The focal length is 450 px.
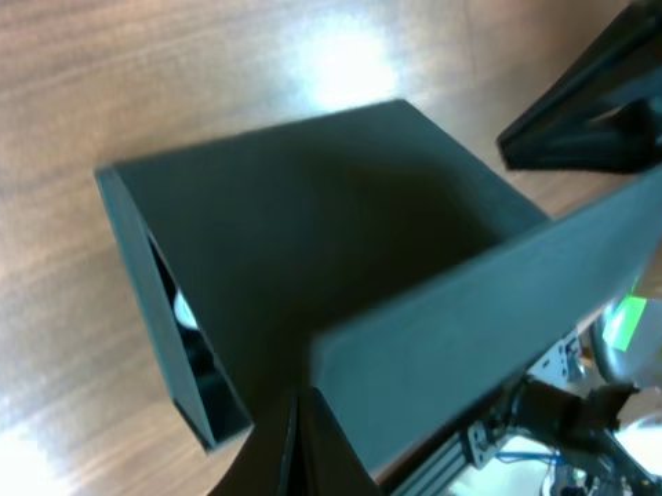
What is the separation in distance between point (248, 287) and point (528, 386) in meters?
0.471

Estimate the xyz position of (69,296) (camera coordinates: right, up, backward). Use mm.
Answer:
(-173, -32, -284)

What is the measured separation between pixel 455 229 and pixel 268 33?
0.219 meters

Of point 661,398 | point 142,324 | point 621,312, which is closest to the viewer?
point 142,324

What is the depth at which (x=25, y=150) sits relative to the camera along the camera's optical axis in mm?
260

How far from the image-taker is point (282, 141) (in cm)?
26.3

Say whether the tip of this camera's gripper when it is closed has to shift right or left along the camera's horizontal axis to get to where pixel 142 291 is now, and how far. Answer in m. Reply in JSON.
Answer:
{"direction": "left", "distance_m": 0.122}

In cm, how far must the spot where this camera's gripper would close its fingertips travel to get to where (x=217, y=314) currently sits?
9.4

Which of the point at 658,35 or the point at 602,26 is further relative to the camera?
the point at 602,26

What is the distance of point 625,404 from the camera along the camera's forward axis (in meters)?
0.456

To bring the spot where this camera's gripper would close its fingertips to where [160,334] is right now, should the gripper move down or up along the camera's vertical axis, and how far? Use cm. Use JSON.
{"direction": "down", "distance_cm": 2.4}

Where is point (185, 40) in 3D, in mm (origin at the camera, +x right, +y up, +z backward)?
(-102, 145, -305)

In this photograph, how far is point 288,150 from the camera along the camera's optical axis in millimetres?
257

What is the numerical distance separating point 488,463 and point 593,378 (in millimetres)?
334

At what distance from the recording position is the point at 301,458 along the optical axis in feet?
0.243

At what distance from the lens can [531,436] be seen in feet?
1.759

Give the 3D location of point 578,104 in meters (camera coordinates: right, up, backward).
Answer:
(0.107, 0.063, -0.200)

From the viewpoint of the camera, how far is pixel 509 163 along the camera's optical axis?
22.9 centimetres

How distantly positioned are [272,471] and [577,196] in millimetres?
660

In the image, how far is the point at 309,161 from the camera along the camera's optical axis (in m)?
0.252

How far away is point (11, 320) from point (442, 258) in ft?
0.857

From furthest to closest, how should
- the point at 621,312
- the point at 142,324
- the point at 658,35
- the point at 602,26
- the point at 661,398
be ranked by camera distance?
the point at 621,312, the point at 602,26, the point at 661,398, the point at 142,324, the point at 658,35

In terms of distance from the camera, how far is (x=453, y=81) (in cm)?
45.8

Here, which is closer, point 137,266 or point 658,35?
point 658,35

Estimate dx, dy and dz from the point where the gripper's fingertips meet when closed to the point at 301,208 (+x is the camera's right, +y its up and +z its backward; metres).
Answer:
(-0.008, 0.054, -0.131)

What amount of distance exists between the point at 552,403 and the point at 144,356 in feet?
1.464

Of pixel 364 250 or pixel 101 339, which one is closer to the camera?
pixel 364 250
